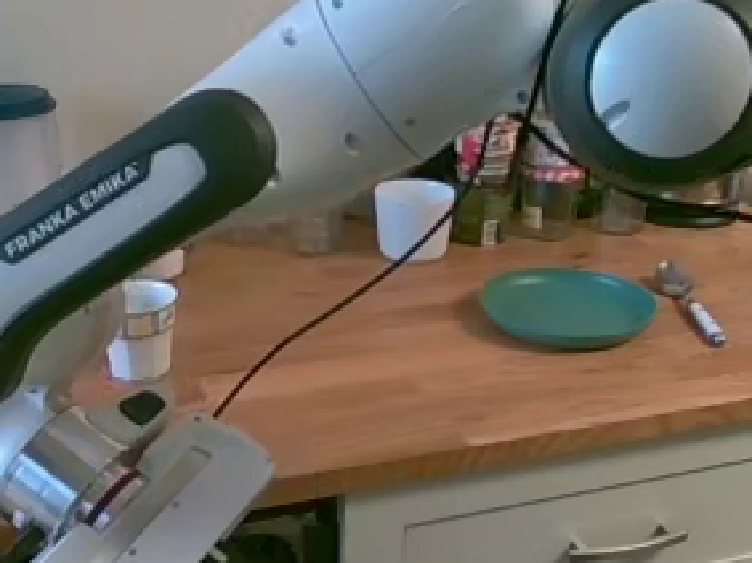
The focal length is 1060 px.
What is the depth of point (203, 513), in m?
0.69
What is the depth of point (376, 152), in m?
0.56
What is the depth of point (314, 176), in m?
0.56
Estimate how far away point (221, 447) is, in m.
0.72
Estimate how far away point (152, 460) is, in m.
0.69
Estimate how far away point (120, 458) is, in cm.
68.2
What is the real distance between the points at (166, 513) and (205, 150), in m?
0.26
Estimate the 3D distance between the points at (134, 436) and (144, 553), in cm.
7.7
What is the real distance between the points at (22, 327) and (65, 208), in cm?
6.7
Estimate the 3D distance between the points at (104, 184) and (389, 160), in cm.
15.2
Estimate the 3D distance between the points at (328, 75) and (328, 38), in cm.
2.0
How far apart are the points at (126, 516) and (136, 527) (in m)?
0.01
